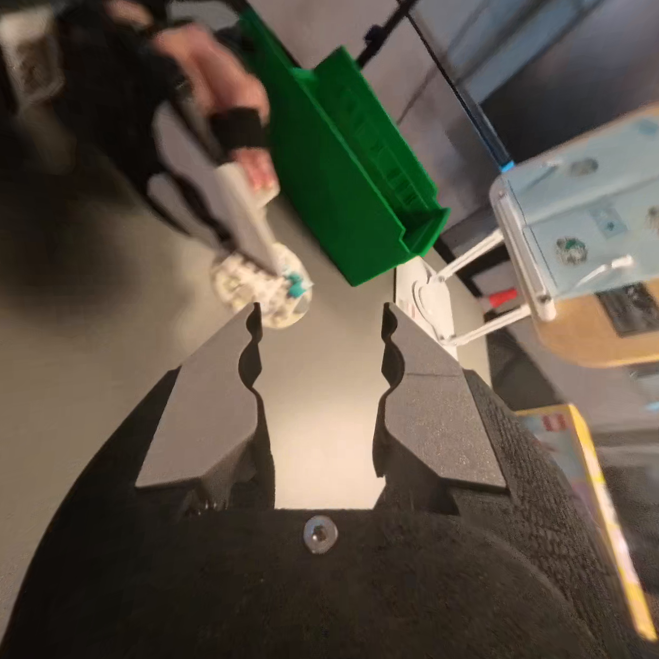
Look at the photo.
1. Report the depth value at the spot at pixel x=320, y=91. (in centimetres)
44.4cm
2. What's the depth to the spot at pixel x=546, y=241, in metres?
0.384m
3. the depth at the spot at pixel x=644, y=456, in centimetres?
304.0cm
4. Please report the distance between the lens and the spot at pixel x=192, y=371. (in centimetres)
9.1cm
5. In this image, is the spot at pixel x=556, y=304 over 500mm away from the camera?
no
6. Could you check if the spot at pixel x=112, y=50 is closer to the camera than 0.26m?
yes
